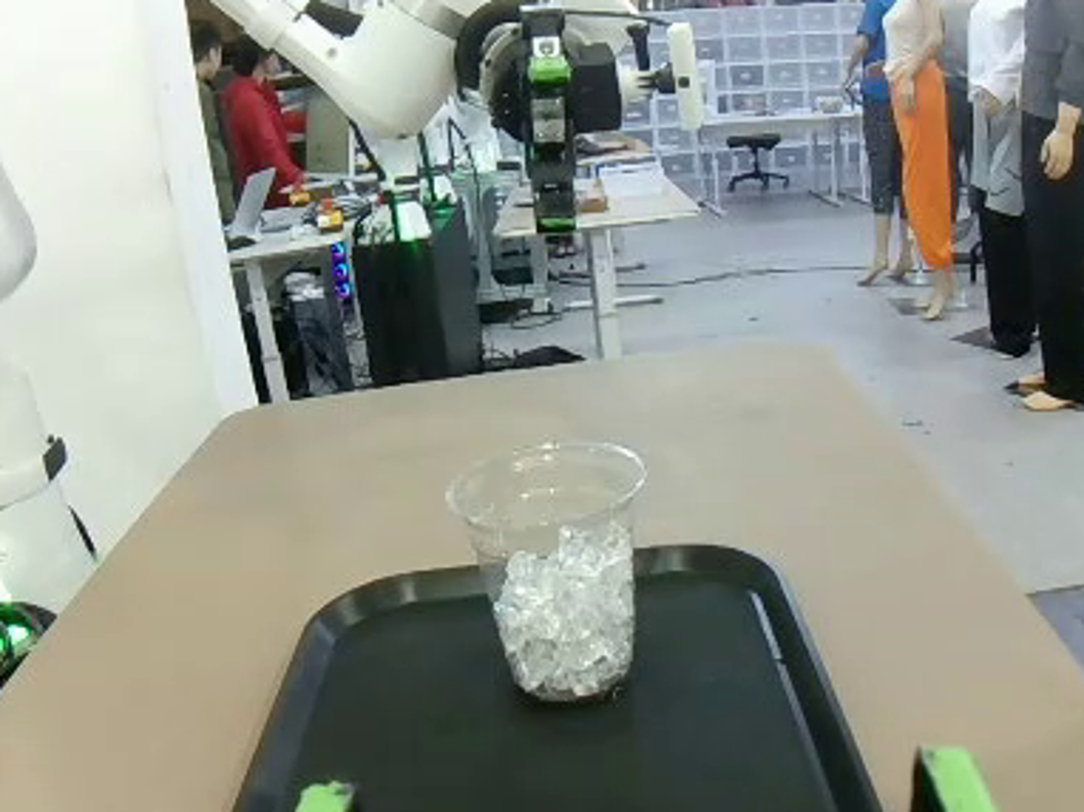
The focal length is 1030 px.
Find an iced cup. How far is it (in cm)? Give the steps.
Location: (568, 583)
Opposite edges: (547, 444), (547, 699)
Span in pixels = 699 − 444 = 255 px
Physical span ≈ 11.6 cm
Depth = focal length × physical span / span in pixels = 1030 × 11.6 / 255 = 46.9 cm
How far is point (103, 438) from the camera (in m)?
1.928
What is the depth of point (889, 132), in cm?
442.0
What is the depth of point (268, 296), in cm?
345.8
